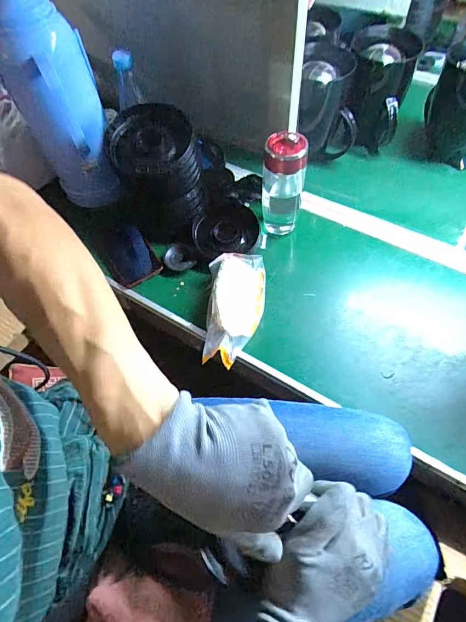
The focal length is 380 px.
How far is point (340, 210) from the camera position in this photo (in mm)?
772

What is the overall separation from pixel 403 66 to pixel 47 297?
0.812 m

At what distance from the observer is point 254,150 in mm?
769

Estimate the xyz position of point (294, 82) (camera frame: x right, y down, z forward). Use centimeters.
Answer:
(9.5, -35.3, 58.1)

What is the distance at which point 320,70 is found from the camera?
2.448 ft

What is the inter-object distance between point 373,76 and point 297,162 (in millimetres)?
335

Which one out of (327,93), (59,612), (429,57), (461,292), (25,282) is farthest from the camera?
(429,57)

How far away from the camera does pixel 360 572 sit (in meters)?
0.296

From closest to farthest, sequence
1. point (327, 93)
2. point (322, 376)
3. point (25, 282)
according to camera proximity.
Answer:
point (25, 282)
point (322, 376)
point (327, 93)

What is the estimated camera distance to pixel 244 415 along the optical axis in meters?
0.250

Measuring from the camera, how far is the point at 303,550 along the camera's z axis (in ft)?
0.961

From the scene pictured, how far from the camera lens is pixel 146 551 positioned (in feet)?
1.224

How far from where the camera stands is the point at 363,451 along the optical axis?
411mm

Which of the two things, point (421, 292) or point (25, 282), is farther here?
point (421, 292)

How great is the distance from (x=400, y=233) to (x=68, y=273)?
2.093 ft

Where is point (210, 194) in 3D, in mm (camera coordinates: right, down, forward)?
(-48, -249, 811)

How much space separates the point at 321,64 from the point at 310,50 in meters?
0.045

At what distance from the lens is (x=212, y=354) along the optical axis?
546 millimetres

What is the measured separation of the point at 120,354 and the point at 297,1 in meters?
0.522

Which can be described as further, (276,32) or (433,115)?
(433,115)

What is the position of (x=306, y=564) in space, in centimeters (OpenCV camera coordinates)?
(5.6, 19.5, 29.0)

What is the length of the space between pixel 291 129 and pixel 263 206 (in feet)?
0.465

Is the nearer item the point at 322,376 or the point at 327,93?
the point at 322,376
